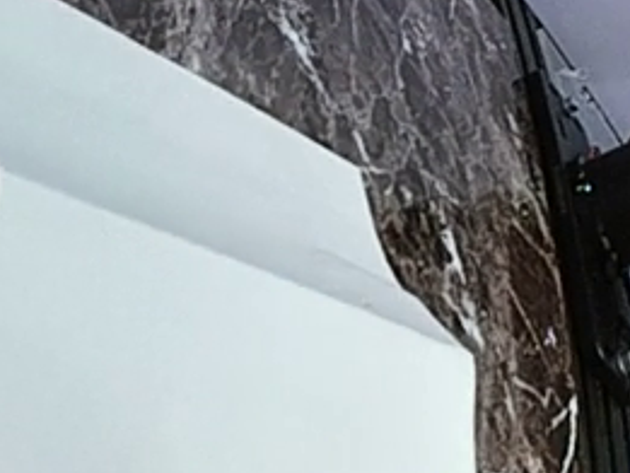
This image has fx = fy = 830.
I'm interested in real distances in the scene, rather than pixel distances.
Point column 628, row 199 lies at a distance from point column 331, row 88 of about 21.7 cm.
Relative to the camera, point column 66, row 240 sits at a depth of 11.7 cm.
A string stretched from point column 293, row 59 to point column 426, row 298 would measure 8.3 cm.
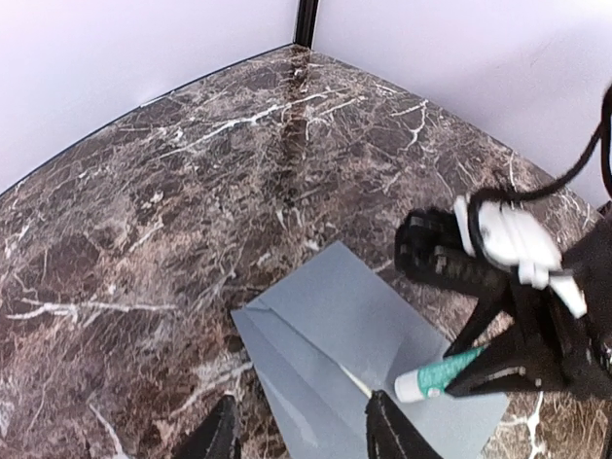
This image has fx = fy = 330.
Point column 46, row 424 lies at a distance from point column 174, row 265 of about 17.6 cm.
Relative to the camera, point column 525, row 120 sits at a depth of 48.9 cm.
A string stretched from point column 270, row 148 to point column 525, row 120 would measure 46.1 cm.
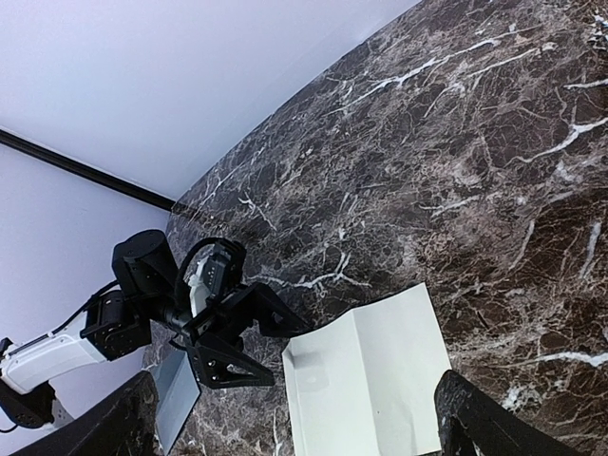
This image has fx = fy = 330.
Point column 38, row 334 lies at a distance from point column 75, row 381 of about 16.0 cm.
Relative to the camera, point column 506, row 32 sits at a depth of 25.6 cm.
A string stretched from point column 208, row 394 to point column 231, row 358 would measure 25.1 cm.
